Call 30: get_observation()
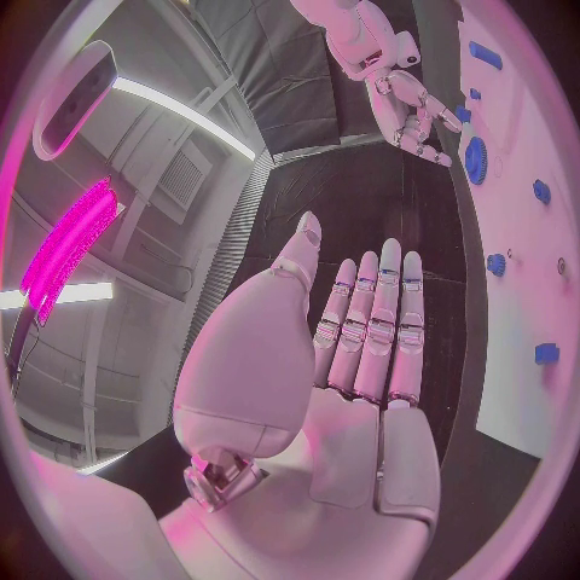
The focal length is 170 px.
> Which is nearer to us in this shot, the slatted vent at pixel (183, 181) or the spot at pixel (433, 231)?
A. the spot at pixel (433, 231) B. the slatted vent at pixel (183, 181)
A.
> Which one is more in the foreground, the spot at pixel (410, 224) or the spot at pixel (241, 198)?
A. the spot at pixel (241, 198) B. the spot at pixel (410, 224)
B.
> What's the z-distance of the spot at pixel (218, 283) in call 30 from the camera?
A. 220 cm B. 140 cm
B.
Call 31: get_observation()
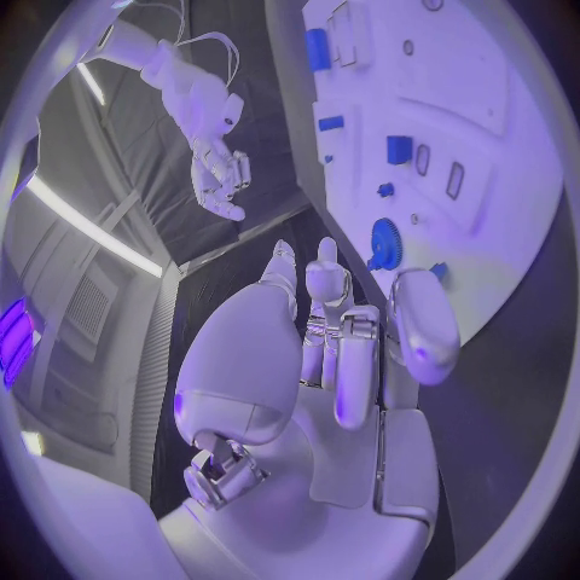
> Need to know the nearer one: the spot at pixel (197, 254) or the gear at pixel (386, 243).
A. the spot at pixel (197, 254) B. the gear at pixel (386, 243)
B.
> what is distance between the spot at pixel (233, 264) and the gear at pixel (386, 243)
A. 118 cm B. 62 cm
A.
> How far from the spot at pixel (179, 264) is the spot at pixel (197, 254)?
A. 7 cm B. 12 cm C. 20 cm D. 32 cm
C.
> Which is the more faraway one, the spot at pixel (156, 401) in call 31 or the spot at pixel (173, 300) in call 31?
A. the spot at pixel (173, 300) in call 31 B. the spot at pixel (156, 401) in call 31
A.
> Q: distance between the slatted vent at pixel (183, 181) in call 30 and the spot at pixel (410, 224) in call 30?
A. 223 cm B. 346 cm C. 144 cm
A.
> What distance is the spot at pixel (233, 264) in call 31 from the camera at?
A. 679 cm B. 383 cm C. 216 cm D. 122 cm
D.
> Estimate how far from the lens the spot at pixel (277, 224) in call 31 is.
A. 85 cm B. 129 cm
B.
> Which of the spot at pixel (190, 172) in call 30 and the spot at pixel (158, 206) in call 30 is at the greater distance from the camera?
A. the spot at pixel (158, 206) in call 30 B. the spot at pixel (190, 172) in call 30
B.
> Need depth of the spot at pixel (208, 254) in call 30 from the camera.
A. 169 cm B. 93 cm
A.
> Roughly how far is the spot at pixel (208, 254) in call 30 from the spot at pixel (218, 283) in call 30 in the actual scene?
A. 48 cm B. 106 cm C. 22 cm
A.
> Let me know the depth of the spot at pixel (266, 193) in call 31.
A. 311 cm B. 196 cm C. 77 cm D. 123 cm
D.
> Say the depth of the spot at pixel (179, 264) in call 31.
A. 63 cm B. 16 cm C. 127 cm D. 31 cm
C.
